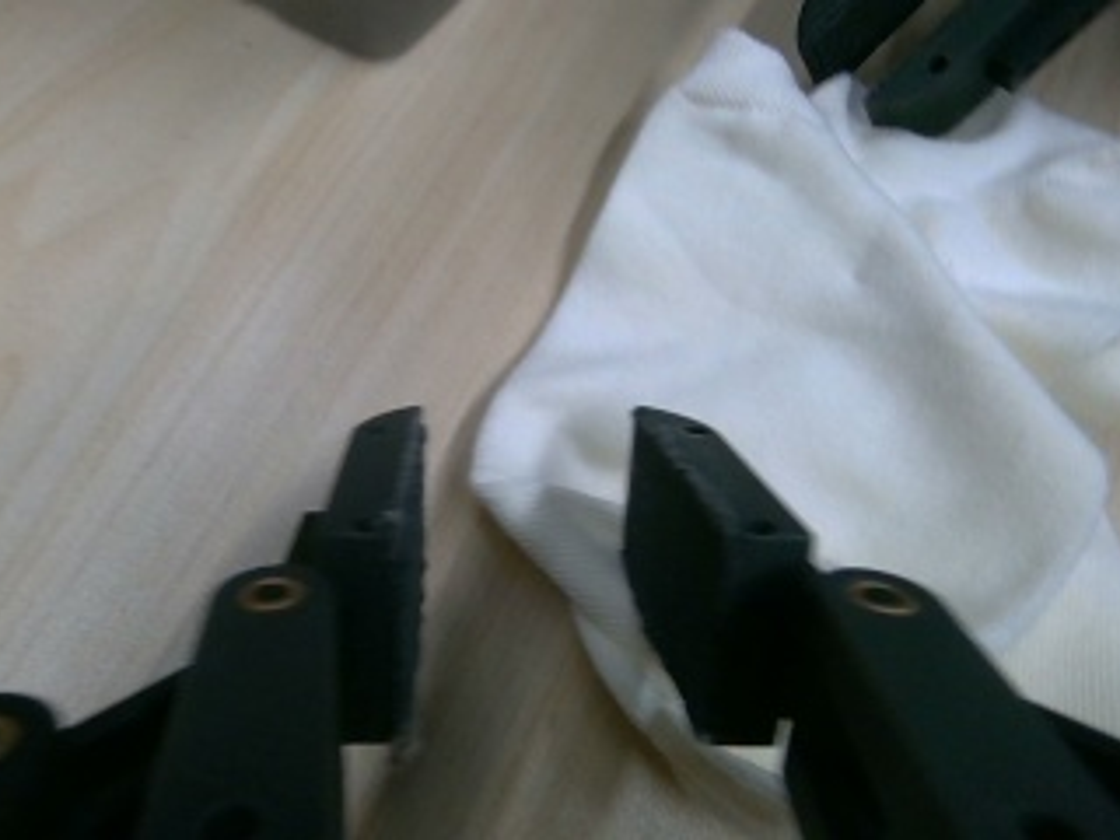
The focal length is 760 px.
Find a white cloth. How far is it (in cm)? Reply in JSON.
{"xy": [880, 295], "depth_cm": 10.6}
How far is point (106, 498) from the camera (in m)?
0.117
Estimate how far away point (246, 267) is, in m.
0.135
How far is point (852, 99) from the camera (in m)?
0.147
